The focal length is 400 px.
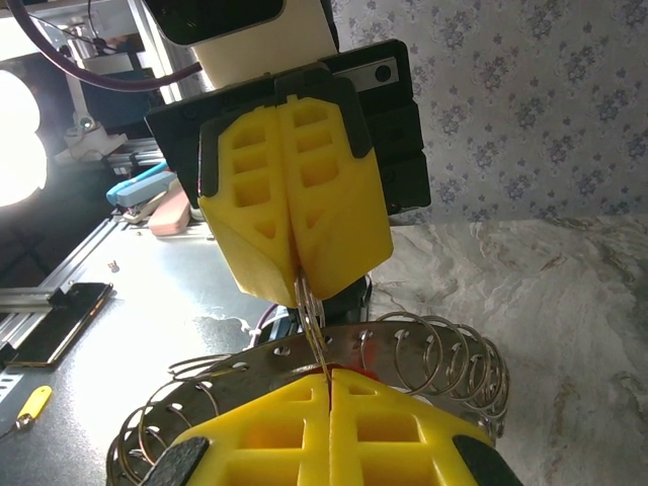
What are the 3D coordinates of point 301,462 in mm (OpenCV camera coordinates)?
(-4, 32, 58)

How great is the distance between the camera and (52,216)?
1079 millimetres

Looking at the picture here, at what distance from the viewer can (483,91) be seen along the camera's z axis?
1.967 feet

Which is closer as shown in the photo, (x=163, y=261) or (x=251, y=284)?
(x=251, y=284)

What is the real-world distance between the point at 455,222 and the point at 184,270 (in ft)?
1.627

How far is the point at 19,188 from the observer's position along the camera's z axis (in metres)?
0.567

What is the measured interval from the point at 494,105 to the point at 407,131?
534mm

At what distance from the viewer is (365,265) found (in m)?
0.107

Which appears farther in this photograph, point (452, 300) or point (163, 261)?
point (163, 261)

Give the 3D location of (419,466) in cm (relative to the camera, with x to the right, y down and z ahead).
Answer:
(1.4, 3.4, 5.9)

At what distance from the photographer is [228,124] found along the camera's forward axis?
4.98 inches

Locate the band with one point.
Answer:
(253,359)

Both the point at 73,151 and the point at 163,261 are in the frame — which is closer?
the point at 163,261

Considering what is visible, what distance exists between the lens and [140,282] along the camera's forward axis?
665 mm

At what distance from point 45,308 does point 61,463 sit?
0.299 meters

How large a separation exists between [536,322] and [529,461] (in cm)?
17.7

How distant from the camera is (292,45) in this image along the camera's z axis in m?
0.147

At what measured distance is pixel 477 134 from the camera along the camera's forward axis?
25.16 inches
